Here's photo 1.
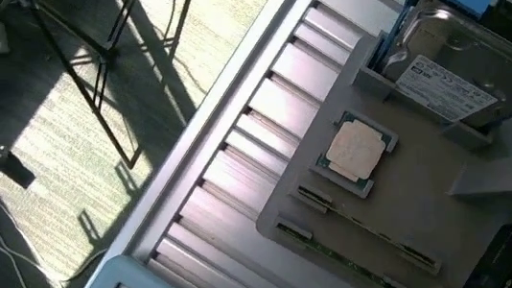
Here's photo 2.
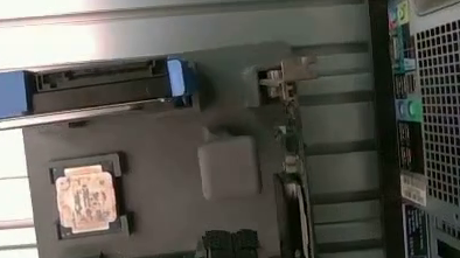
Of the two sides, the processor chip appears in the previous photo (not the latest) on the right.
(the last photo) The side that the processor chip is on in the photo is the left.
